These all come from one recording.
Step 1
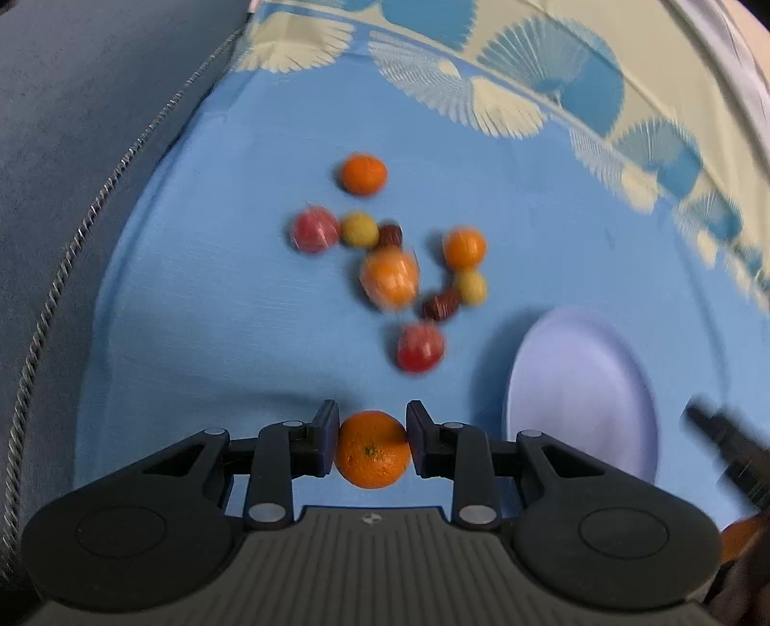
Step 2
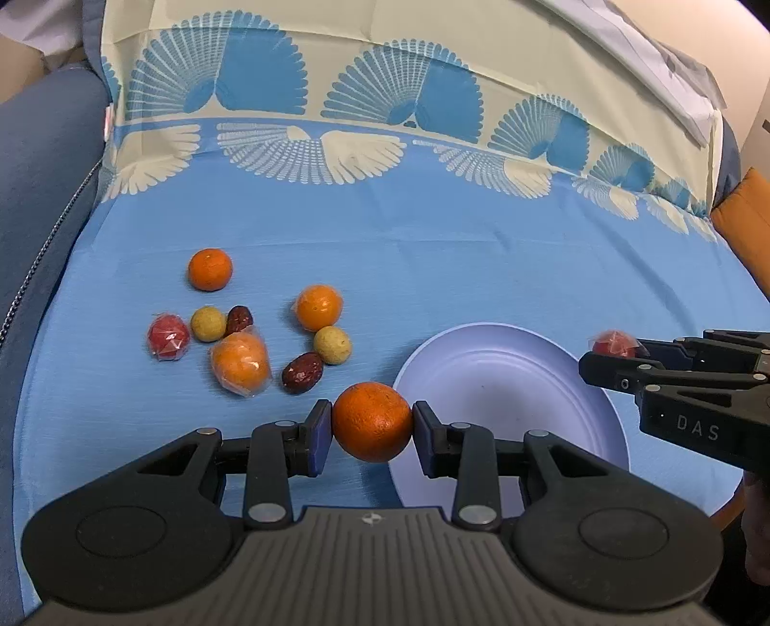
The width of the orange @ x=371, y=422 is 3.4 centimeters.
